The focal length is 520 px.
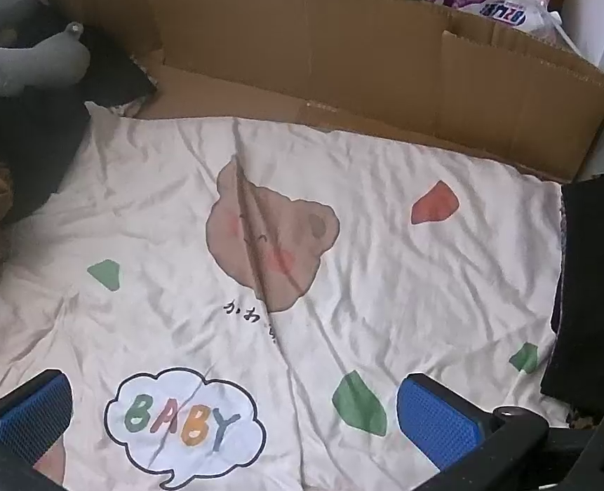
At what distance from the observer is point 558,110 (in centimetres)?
61.8

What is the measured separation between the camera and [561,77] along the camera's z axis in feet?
1.887

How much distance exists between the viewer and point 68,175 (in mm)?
738

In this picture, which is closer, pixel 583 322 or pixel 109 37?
pixel 583 322

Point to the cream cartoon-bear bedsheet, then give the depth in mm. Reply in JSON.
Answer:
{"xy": [285, 228], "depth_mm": 681}

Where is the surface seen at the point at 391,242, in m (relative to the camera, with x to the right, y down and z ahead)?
(0.113, -0.004, 0.662)

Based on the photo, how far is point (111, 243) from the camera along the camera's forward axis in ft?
2.219

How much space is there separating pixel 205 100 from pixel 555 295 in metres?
0.616

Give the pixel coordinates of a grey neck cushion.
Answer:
(4, 45)

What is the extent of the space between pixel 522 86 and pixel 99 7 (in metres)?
0.689

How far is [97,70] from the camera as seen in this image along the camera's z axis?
0.839 meters

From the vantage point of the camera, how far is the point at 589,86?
0.559 m

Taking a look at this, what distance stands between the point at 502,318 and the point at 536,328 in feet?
0.146

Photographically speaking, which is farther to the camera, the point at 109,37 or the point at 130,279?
the point at 109,37

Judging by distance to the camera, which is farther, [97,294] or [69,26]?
[69,26]

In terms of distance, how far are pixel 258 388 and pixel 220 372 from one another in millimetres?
49

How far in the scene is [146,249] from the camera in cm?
67.2

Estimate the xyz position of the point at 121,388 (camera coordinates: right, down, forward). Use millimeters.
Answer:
(-209, 166, 578)

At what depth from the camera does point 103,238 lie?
68.1 cm
